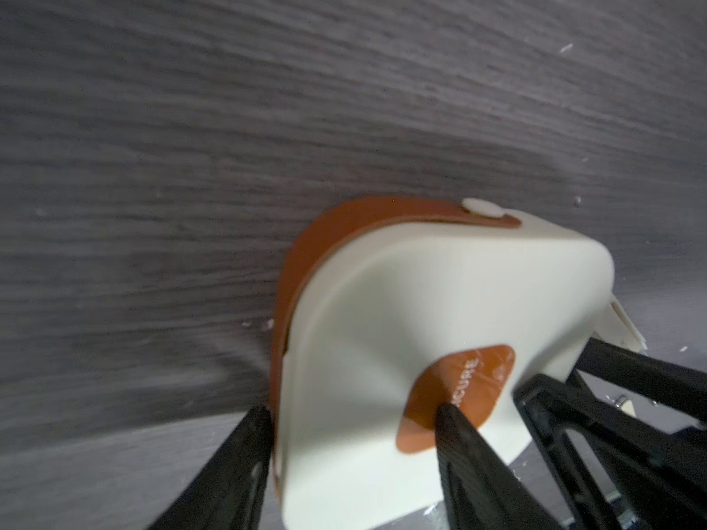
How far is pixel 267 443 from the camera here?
0.09 m

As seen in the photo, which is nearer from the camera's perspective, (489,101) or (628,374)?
(489,101)

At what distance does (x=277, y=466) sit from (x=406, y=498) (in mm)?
53

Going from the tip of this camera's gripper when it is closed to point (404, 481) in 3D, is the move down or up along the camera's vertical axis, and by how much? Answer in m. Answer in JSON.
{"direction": "down", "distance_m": 0.019}

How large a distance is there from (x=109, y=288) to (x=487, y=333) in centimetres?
9.3

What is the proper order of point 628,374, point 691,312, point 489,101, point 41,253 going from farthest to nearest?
point 691,312
point 628,374
point 489,101
point 41,253

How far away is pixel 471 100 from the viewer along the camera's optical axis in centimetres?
8.0

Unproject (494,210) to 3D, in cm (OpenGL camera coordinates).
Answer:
(3.9, 1.4, -8.4)

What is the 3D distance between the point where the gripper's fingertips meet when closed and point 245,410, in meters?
0.03

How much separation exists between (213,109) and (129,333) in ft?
0.18

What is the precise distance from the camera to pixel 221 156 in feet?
0.21

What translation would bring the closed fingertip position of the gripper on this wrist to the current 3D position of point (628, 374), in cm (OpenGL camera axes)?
(10.5, 0.9, -1.8)

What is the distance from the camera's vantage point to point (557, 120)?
3.67 inches

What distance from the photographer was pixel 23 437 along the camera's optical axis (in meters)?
0.07

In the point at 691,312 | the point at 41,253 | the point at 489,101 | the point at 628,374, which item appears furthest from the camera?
the point at 691,312

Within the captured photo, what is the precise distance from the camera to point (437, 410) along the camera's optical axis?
0.290 feet

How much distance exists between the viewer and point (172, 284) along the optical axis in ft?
0.23

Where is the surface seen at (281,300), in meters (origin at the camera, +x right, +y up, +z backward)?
(-0.019, -0.008, -0.077)

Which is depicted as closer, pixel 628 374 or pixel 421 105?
pixel 421 105

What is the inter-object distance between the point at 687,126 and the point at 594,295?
0.09 meters

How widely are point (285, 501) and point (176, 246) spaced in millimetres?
69

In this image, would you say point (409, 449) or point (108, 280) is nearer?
point (108, 280)

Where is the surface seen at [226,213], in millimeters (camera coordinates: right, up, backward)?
(-30, 12, -69)

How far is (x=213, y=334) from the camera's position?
0.268 ft

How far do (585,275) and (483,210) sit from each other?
0.119ft

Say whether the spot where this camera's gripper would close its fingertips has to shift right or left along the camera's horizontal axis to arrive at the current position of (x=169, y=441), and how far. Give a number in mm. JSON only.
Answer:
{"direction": "left", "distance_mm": 55}

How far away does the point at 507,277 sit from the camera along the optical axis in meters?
0.07
